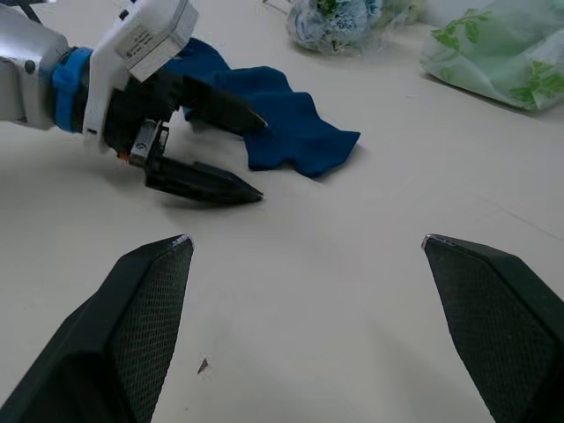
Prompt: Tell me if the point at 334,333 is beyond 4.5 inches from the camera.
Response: yes

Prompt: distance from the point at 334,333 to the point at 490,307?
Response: 4.2 inches

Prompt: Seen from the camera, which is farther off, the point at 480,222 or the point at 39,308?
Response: the point at 480,222

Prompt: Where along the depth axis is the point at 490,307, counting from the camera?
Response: 2.8 inches

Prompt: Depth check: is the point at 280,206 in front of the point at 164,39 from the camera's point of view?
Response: no

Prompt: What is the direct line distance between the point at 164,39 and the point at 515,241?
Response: 9.6 inches

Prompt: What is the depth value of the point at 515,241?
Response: 8.8 inches

